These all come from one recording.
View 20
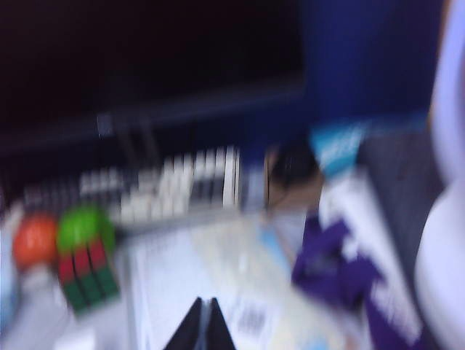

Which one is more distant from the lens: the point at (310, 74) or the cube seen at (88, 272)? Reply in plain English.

The point at (310, 74).

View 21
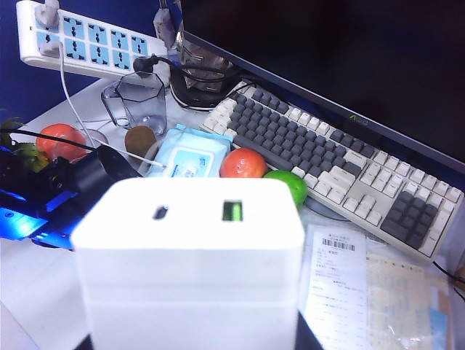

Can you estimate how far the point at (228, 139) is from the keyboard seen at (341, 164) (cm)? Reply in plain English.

My estimate is 20.1 centimetres.

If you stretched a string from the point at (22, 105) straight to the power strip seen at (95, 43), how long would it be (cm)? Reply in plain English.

That's roughly 19.0 centimetres.

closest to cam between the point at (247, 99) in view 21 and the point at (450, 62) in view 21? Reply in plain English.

The point at (450, 62) in view 21 is closer to the camera.

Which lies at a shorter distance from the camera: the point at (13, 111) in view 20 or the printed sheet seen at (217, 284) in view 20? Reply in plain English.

The printed sheet seen at (217, 284) in view 20 is closer.

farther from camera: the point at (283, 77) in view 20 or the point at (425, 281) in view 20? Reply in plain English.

the point at (283, 77) in view 20

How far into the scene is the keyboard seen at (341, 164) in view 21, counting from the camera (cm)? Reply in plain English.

Its depth is about 56.1 centimetres.

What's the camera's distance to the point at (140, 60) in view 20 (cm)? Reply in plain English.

The point at (140, 60) in view 20 sits about 45.6 centimetres away.

